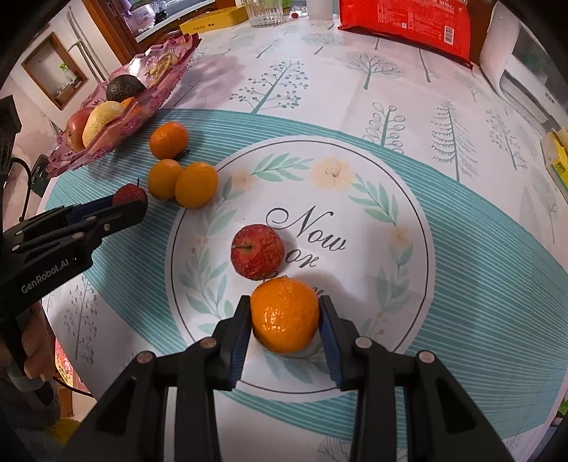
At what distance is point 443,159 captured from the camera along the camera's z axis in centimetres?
15.3

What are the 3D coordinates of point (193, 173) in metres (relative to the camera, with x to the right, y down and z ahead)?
(-0.067, -0.051, 0.142)

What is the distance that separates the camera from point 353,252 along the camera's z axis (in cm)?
14.1

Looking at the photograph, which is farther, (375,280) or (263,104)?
(263,104)

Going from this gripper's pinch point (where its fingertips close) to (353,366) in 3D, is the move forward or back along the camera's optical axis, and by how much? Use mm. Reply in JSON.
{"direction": "back", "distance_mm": 60}

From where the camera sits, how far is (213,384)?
64 mm

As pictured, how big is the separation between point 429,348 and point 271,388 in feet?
0.37

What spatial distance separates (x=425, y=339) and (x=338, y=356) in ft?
0.30

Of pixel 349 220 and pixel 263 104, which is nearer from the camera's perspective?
pixel 349 220

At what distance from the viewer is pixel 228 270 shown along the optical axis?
147 mm

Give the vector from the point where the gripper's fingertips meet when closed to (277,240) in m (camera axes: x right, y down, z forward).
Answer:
(-0.005, -0.039, 0.001)

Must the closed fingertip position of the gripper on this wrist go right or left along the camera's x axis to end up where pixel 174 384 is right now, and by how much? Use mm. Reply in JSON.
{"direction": "left", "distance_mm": 44}

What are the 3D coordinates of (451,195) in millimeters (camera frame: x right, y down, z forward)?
(143, -42, 143)

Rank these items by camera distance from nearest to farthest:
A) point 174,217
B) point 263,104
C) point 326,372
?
point 326,372, point 174,217, point 263,104

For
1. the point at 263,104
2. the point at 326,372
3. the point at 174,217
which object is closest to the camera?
the point at 326,372

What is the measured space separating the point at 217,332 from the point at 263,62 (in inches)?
12.66

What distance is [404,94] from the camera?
0.597 feet

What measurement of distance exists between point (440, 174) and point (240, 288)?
0.631ft

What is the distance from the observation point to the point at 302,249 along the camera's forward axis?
145 mm

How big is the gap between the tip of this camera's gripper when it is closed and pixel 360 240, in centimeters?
6.5

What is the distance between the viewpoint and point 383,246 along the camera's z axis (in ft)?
0.46

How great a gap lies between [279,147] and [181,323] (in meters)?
0.16

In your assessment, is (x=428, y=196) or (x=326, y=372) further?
(x=428, y=196)

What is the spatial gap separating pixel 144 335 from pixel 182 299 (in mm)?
52

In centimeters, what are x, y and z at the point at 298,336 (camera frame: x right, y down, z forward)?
(0.7, 4.5, 10.1)

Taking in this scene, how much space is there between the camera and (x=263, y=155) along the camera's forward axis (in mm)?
171

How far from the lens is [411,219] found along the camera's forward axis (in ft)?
0.47
